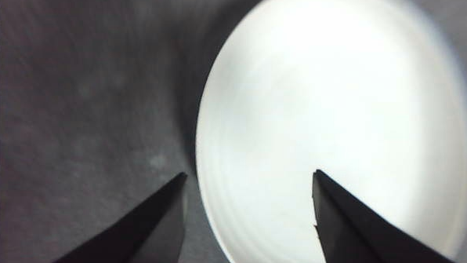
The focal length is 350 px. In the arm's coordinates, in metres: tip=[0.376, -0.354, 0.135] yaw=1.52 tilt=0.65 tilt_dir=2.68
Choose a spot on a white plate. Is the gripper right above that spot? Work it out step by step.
White plate: at (335, 79)
Where the gripper would land: (210, 180)
Offset right in the image ≈ 0.092 m
Offset up in the image ≈ 0.070 m
Image right, in the arm's axes = (cos(yaw), sin(yaw)) = (cos(1.52), sin(1.52)) = (0.051, 0.999)
Image up, in the arm's axes = (-sin(yaw), cos(yaw)) = (-0.999, 0.051)
Move = offset right × image right + offset up × image up = 0.092 × (0.051, 0.999) + 0.070 × (-0.999, 0.051) = (-0.065, 0.095) m
New position = tip + move = (0.376, -0.354) + (-0.065, 0.095) = (0.311, -0.259) m
Distance to move = √((-0.065)² + 0.095²) = 0.115 m
Lined up (within 0.02 m)? 0.115 ≥ 0.02, so no
